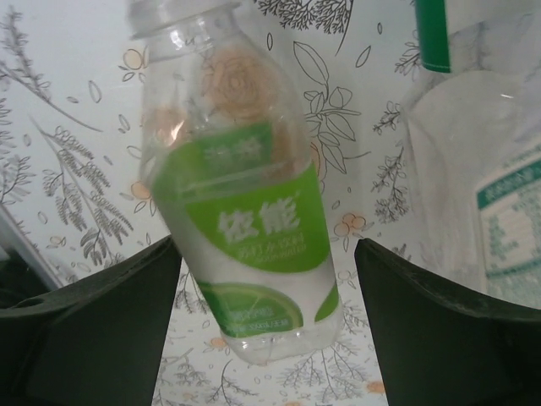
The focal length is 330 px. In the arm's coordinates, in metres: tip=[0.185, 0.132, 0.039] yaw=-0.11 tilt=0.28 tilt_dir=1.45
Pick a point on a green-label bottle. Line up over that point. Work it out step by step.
Green-label bottle: at (245, 228)
Spot straight below the gripper: (268, 244)
Gap right in the image ≈ -0.007 m
Gap up in the image ≈ 0.032 m
Image right, in the arm's axes = (cos(yaw), sin(yaw)) = (cos(-0.11), sin(-0.11)) = (0.994, -0.110)
Image up, in the arm's axes = (-sin(yaw), cos(yaw)) = (0.110, 0.994)
Move = gap right × image right + gap up × image up = -0.007 × (0.994, -0.110) + 0.032 × (0.110, 0.994) = (-0.003, 0.033) m
Target = tip + move = (0.185, 0.132) + (-0.003, 0.033) = (0.182, 0.165) m
Distance to move = √((-0.003)² + 0.033²) = 0.033 m
Lined up before the move (within 0.02 m)? 0.033 ≥ 0.02, so no
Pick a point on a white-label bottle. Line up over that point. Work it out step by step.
White-label bottle: at (499, 194)
Spot straight below the gripper: (268, 244)
Gap right in the image ≈ 0.069 m
Gap up in the image ≈ 0.047 m
Image right, in the arm's axes = (cos(yaw), sin(yaw)) = (cos(-0.11), sin(-0.11)) = (0.994, -0.110)
Image up, in the arm's axes = (-sin(yaw), cos(yaw)) = (0.110, 0.994)
Move = gap right × image right + gap up × image up = 0.069 × (0.994, -0.110) + 0.047 × (0.110, 0.994) = (0.074, 0.039) m
Target = tip + move = (0.185, 0.132) + (0.074, 0.039) = (0.259, 0.171) m
Distance to move = √(0.074² + 0.039²) = 0.084 m
Lined up before the move (within 0.02 m)? 0.084 ≥ 0.02, so no
